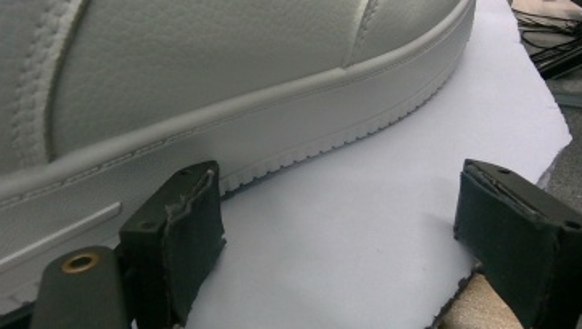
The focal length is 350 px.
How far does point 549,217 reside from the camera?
6.5 cm

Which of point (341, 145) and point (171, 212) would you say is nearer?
point (171, 212)

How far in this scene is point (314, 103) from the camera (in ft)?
0.36

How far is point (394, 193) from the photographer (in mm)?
116

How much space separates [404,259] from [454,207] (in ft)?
0.09

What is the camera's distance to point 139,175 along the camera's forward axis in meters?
0.09

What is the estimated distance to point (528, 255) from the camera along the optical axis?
6.8 cm

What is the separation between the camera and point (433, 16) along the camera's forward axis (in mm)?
126

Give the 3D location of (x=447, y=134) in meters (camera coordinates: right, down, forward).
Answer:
(0.062, -0.012, 0.134)

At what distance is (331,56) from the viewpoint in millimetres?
105

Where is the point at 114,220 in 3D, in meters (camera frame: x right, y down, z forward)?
(-0.041, 0.013, 0.084)

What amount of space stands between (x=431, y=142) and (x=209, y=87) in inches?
3.42

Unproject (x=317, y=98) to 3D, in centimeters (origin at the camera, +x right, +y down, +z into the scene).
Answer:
(0.9, -2.1, 11.1)

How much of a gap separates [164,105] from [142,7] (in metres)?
0.02

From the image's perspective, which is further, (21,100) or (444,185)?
(444,185)

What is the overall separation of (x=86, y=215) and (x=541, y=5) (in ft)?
6.26

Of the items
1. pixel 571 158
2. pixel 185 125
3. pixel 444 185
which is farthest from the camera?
pixel 571 158

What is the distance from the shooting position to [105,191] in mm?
88

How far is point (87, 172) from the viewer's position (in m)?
0.08

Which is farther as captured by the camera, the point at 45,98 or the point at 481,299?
the point at 481,299

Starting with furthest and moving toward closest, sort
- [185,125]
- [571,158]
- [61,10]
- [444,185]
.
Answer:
1. [571,158]
2. [444,185]
3. [185,125]
4. [61,10]

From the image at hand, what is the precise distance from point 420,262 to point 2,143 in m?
0.10
